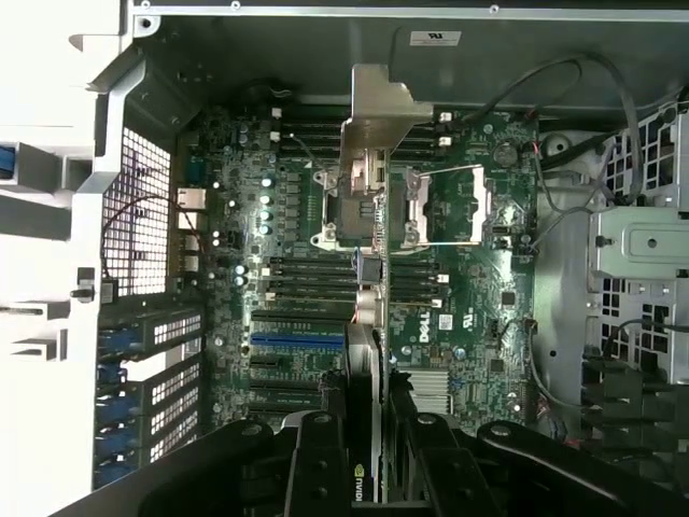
the point at 256,261 z-depth: 37.4 centimeters
depth to the motherboard located at 452,324: 36.5 centimeters
the processor socket located at 447,206 z distance from camera: 36.7 centimeters
depth reading for the point at 411,287: 36.4 centimeters
